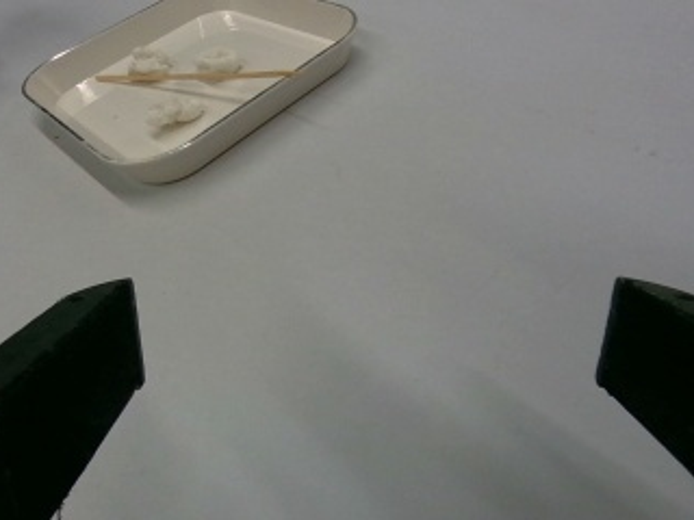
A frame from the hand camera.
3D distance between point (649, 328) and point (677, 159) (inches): 5
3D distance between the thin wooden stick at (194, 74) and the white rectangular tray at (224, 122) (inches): 3
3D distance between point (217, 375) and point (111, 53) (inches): 10
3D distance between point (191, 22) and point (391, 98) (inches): 7
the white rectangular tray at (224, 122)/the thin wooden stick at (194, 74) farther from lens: thin wooden stick
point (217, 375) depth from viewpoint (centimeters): 14
